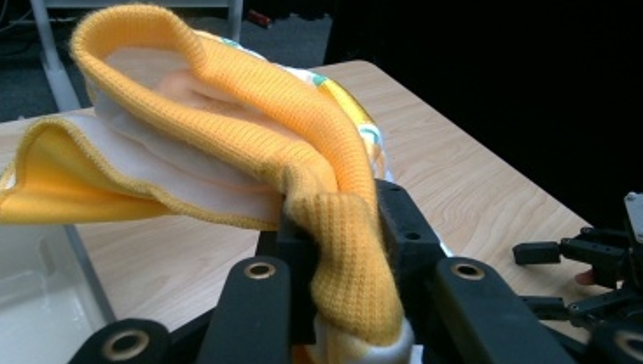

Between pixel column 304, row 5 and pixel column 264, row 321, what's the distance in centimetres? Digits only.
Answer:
260
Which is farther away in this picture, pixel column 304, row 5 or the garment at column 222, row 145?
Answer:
pixel column 304, row 5
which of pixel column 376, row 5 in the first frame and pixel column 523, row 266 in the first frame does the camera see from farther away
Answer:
pixel column 376, row 5 in the first frame
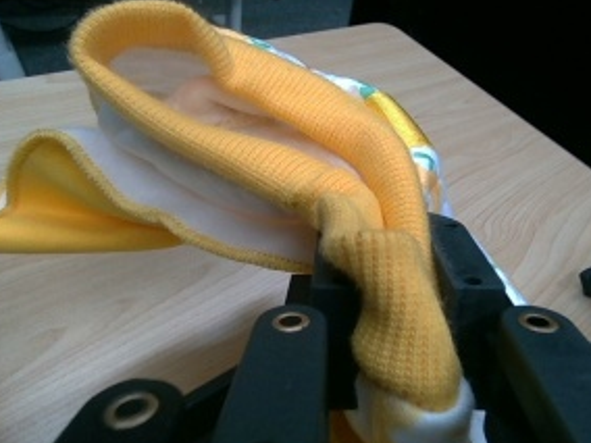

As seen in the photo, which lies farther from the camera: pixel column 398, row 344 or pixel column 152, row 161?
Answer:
pixel column 152, row 161
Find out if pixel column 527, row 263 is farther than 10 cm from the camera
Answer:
yes
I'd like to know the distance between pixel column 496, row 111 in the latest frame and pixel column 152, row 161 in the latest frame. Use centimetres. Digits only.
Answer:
45
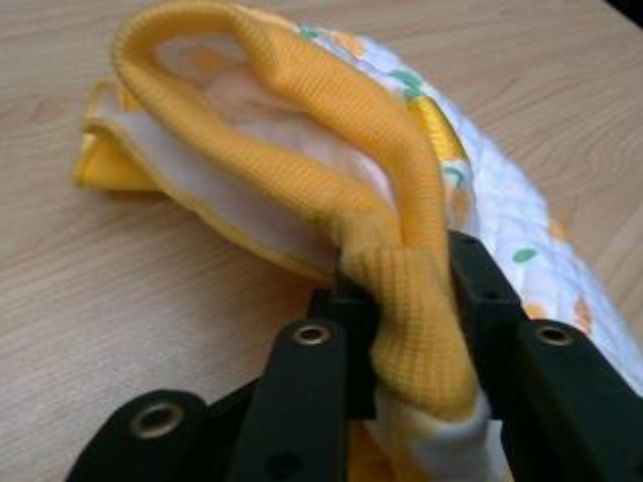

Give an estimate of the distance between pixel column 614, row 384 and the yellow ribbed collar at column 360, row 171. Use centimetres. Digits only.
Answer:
6
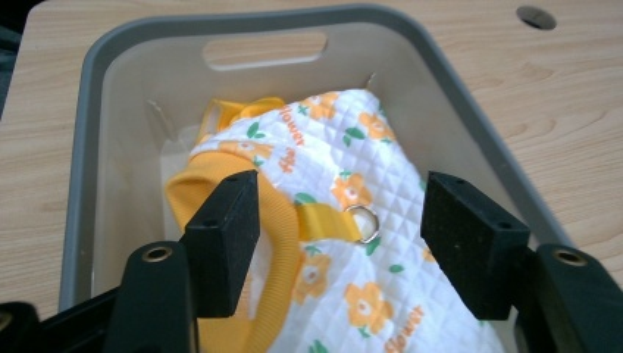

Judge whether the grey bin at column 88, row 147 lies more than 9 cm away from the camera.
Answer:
yes
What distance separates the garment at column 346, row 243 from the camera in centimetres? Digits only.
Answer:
18
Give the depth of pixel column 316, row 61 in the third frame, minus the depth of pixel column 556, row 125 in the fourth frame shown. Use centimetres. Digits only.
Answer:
-20
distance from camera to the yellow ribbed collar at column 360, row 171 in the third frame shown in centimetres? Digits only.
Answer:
10
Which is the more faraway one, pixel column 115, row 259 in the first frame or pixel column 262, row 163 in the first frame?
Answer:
pixel column 115, row 259 in the first frame
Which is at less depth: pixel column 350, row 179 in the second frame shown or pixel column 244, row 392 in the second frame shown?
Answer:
pixel column 244, row 392 in the second frame shown
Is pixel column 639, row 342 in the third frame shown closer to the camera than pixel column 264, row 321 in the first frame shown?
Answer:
no
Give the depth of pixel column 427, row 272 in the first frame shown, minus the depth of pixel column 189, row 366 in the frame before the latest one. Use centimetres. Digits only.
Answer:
-7
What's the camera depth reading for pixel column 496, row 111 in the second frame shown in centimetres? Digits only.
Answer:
47
